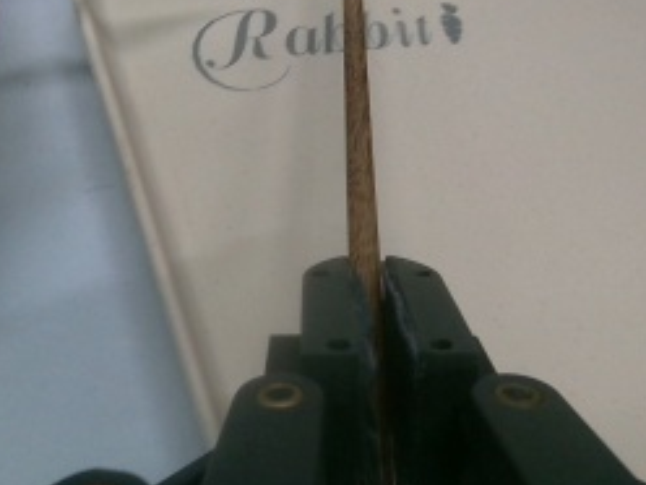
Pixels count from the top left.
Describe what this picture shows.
A dark gripper holds a thin brown wooden stick above a cream surface with grey printed lettering, with a bluish-grey area to the left.
I'd like to know which is nearer the camera: the point at (53, 363) or the point at (126, 16).
point at (53, 363)
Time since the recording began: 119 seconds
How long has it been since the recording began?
119 seconds
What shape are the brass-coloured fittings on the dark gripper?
They are round, like small rings.
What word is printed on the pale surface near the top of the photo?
The word "Rabbit" is printed there in decorative grey lettering.
